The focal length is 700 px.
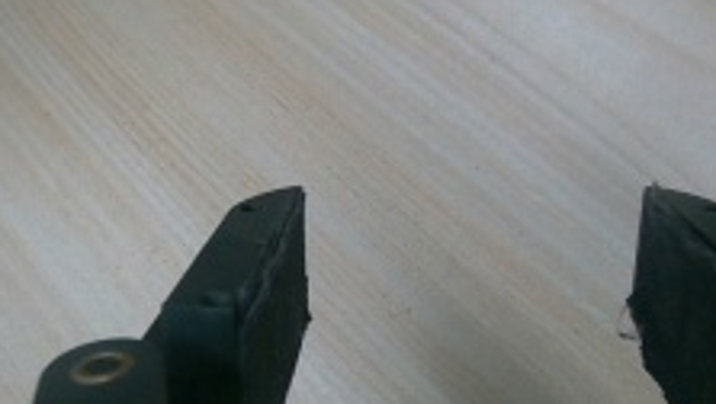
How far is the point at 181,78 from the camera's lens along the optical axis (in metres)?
0.191

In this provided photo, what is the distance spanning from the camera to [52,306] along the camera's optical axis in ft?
0.583

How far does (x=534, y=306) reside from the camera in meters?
0.151

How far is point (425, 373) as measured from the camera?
0.152 meters

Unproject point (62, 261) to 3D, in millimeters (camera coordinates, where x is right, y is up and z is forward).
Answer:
(-74, -15, 181)

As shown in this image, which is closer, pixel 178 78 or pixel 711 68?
pixel 711 68

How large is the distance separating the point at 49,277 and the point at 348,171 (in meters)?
0.080

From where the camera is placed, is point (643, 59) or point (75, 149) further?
point (75, 149)

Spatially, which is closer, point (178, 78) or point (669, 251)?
point (669, 251)

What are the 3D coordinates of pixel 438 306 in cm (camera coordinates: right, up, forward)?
(1.8, -2.3, 15.6)

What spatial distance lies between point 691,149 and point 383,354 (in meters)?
0.084

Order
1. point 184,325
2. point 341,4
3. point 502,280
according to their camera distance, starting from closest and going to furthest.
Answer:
point 184,325 → point 502,280 → point 341,4

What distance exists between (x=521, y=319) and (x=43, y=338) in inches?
4.52

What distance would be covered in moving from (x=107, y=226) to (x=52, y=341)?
3.0 centimetres

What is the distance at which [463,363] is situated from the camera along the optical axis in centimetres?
15.1

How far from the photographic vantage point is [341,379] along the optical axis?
15.6 centimetres

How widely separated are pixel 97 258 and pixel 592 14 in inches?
5.42

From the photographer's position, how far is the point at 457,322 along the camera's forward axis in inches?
6.06

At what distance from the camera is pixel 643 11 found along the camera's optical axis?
0.167m

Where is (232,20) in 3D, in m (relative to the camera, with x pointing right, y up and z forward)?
(-0.034, 0.050, 0.194)

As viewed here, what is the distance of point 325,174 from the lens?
6.79 inches

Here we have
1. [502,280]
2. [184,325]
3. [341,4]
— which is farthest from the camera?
[341,4]

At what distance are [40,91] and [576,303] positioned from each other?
0.154 m
